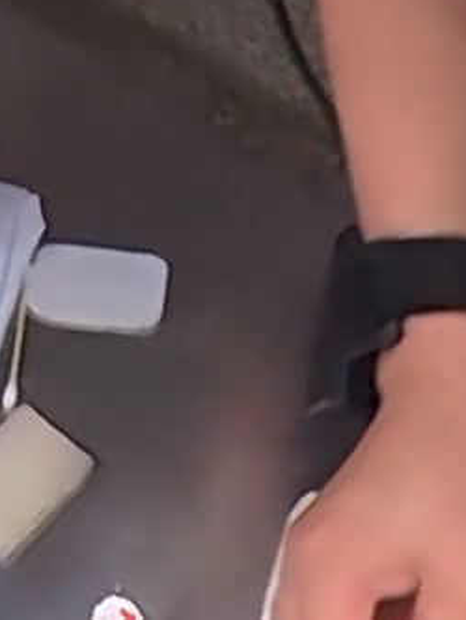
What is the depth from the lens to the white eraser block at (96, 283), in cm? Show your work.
Edge pixels: (25, 282), (166, 297)
Actual size parallel to the image plane ~ 6.3 cm
Apparent size = sqrt((166 - 25)**2 + (297 - 282)**2) = 142 px
Focal length ~ 1190 px
Distance = focal length * actual size / apparent size = 1190 * 6.3 / 142 = 52.8 cm
